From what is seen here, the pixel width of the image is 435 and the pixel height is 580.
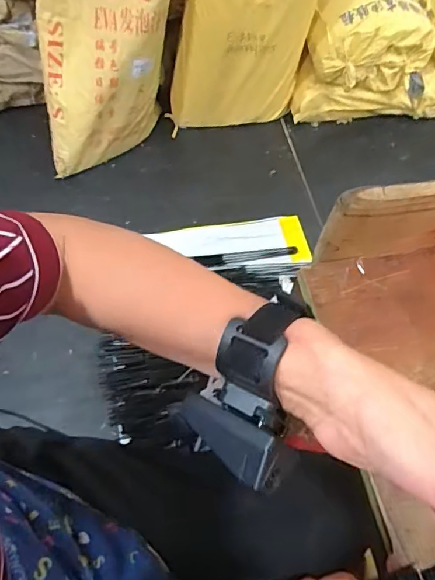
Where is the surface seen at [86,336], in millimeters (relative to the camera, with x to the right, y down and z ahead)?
(-340, 117, 1190)

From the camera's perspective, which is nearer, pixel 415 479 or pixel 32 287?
pixel 415 479

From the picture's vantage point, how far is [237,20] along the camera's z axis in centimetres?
135.6

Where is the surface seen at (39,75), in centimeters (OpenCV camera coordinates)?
(-63.8, -77.1, 161.0)

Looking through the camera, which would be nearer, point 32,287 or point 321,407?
point 321,407

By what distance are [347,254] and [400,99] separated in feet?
4.61

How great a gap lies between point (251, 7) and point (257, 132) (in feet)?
1.45

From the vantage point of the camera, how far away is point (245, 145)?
63.98 inches

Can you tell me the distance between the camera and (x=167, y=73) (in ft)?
5.31

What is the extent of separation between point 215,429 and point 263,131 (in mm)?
1559

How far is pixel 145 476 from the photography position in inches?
18.15

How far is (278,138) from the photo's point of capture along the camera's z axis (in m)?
1.66

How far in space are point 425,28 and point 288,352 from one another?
1.55m

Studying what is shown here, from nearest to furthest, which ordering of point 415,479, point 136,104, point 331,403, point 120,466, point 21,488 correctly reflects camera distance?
point 415,479 → point 331,403 → point 21,488 → point 120,466 → point 136,104

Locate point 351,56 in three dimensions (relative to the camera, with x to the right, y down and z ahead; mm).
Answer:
(417, -732, 1434)

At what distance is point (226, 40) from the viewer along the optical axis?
1425 millimetres

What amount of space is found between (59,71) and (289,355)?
1374 mm

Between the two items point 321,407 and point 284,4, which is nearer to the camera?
point 321,407

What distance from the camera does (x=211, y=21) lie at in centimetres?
139.2

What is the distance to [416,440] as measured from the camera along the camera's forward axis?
0.674 ft

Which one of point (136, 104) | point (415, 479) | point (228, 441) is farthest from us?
point (136, 104)

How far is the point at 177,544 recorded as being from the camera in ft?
1.39

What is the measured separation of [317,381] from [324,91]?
5.123 feet
